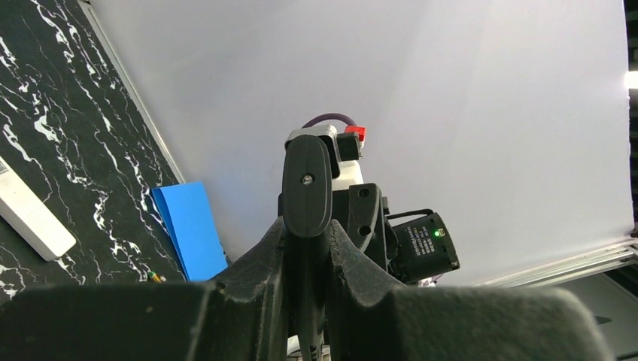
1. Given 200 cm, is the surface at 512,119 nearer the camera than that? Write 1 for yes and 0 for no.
1
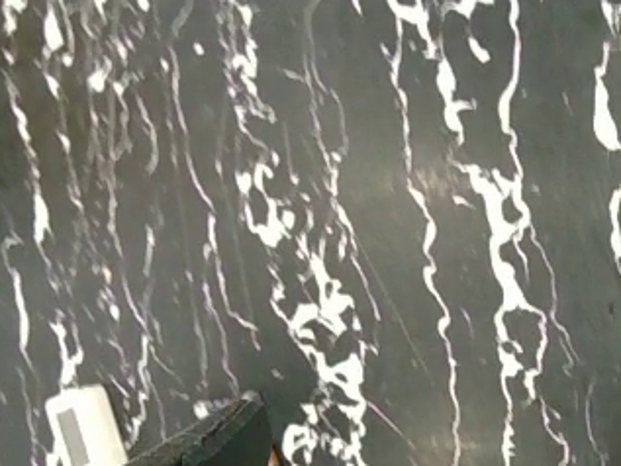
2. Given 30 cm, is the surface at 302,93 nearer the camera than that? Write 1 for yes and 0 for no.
0
